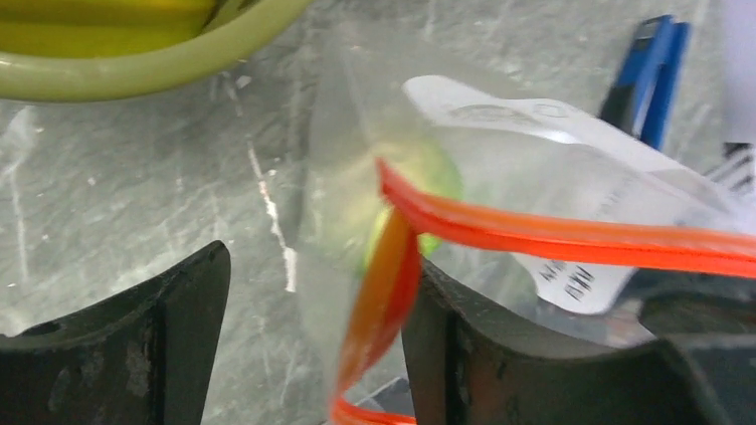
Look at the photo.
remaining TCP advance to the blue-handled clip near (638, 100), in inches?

Approx. 10.2 in.

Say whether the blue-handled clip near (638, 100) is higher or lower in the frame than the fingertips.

In the frame, the blue-handled clip near (638, 100) appears higher than the fingertips.

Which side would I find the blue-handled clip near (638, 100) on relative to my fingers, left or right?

Pretty sure it's right.

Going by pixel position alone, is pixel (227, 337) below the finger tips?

Yes.

